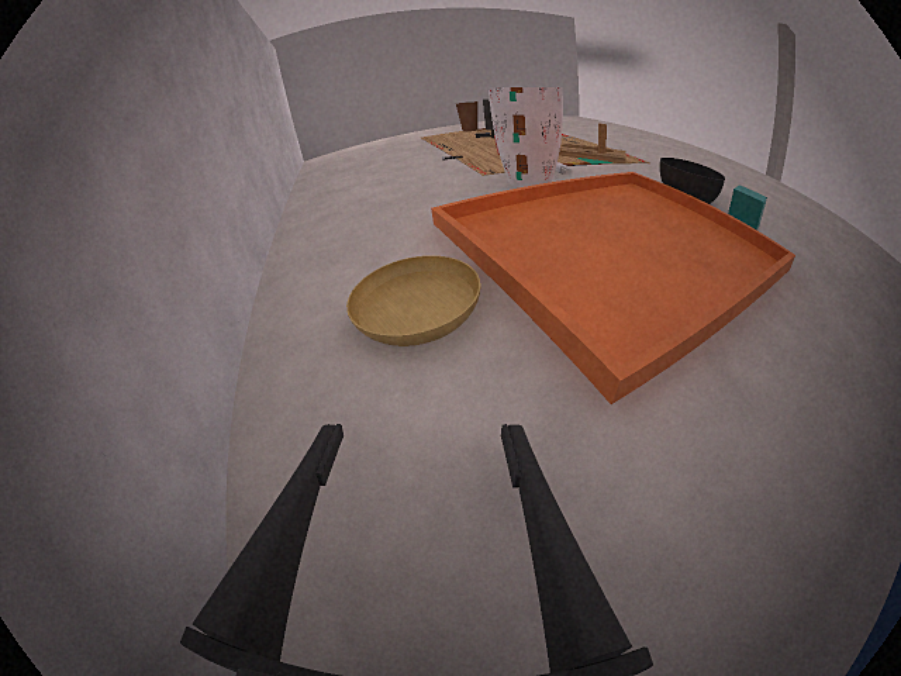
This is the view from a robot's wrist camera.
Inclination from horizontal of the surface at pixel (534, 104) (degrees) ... 89
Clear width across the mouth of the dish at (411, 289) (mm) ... 92
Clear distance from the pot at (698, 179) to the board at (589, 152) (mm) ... 111
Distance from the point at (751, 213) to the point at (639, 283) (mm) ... 267
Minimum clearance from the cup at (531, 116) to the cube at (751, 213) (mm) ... 240
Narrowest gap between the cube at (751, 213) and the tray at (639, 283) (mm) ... 39
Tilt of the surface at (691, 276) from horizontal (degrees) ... 0
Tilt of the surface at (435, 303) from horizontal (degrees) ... 0
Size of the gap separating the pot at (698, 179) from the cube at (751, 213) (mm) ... 23
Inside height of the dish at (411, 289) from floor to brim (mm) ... 11
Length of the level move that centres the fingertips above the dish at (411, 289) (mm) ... 117
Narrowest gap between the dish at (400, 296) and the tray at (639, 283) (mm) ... 15
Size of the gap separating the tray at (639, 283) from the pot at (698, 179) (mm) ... 14
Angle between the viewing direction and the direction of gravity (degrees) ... 48
